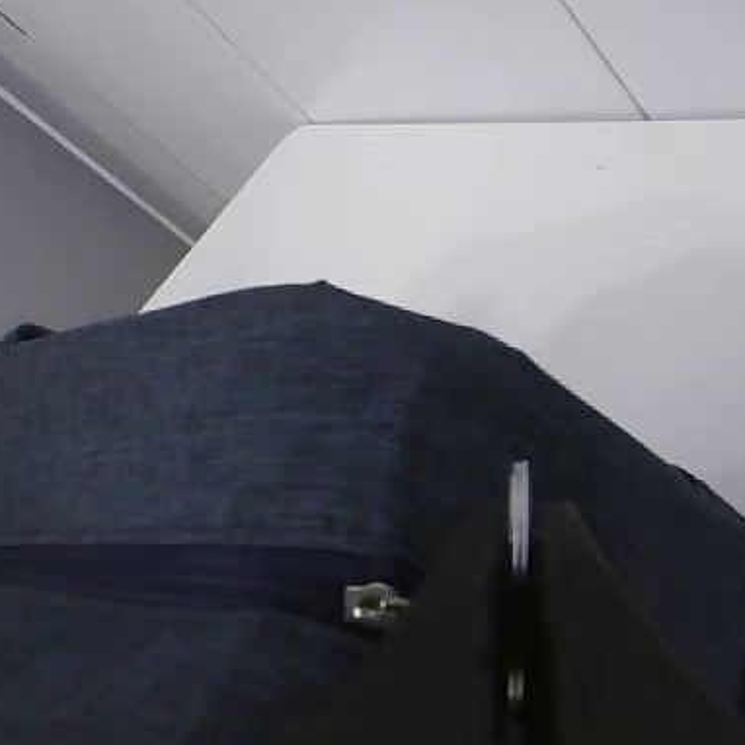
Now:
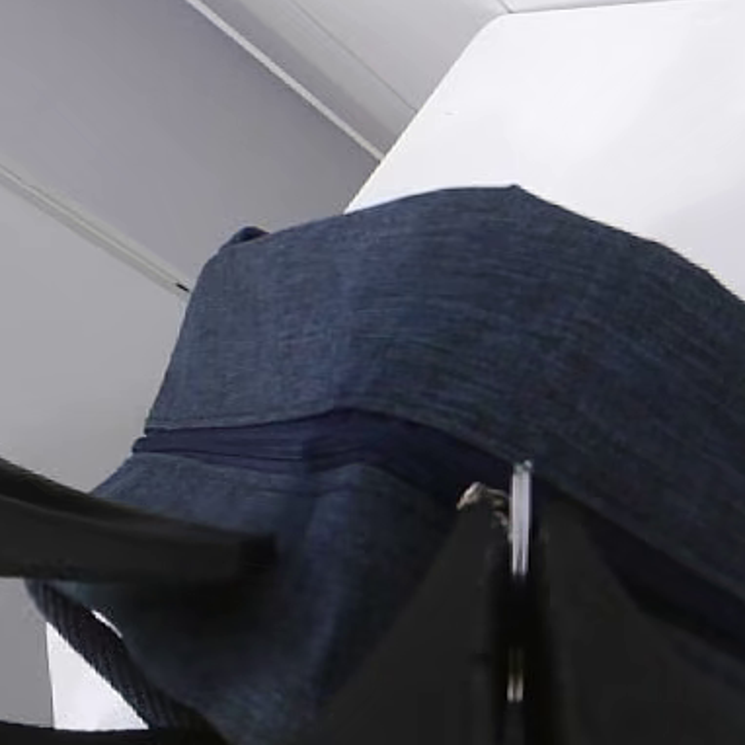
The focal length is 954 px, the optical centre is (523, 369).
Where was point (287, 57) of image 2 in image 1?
[93, 152]
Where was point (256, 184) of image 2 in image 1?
[56, 276]
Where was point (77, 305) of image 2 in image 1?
out of view
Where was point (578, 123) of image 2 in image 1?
[369, 229]
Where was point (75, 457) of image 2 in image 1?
out of view
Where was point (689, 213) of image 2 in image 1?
[460, 314]
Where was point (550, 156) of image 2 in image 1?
[343, 259]
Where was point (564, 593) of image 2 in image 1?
on the gripper
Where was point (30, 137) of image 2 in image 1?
out of view
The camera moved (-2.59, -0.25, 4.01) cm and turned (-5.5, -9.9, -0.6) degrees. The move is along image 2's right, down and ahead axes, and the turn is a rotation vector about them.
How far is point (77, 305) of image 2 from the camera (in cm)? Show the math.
In image 1: out of view, so can't triangulate
Depth ≈ 132.8 cm
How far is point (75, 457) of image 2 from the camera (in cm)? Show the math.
In image 1: out of view, so can't triangulate
Depth ≈ 139.3 cm
